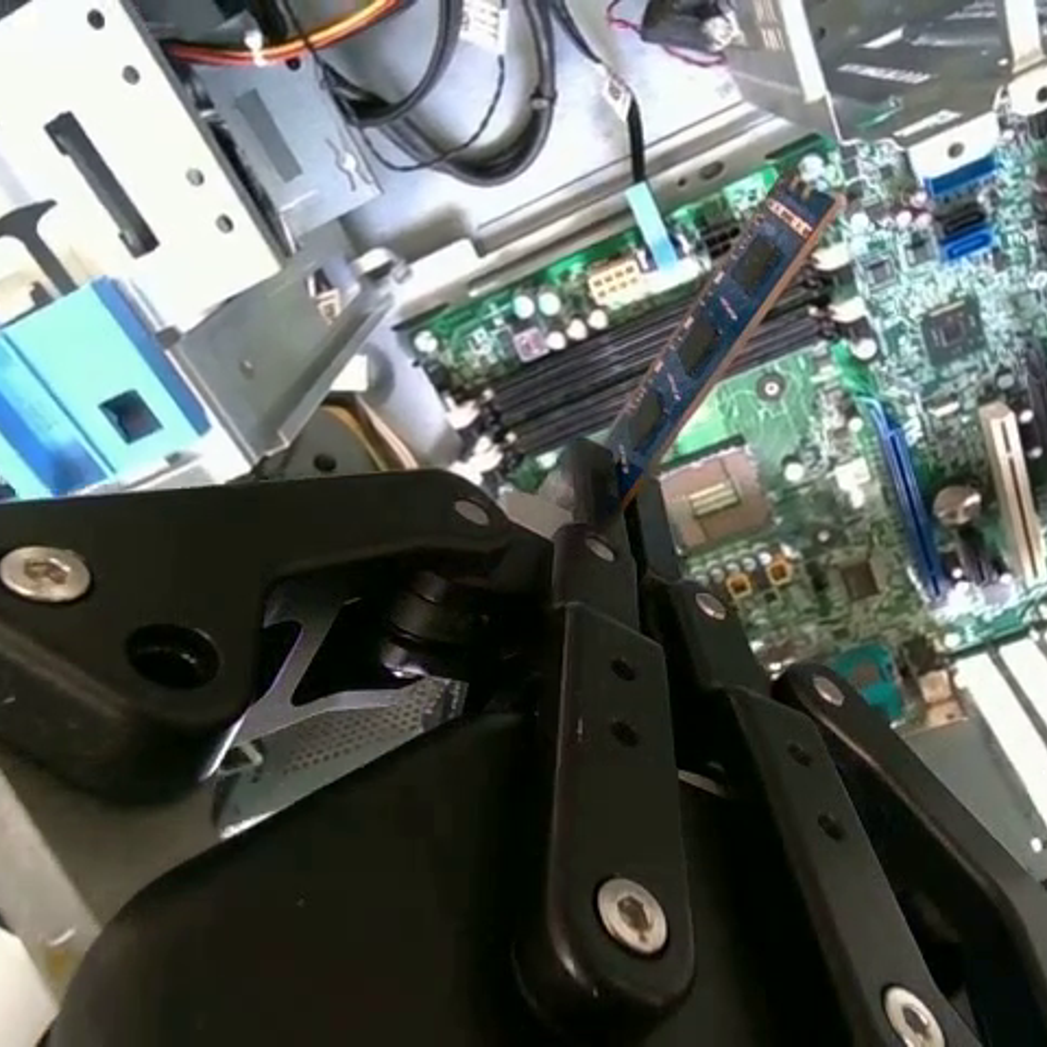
How long is the ram from one end to the other? No need to be exact.

54 millimeters

The green motherboard vs the ram, which is nearer the lens?

the ram

What distance is there between the ram seen at x=718, y=330 and the green motherboard seen at x=838, y=417? No need to be exact.

230 millimeters

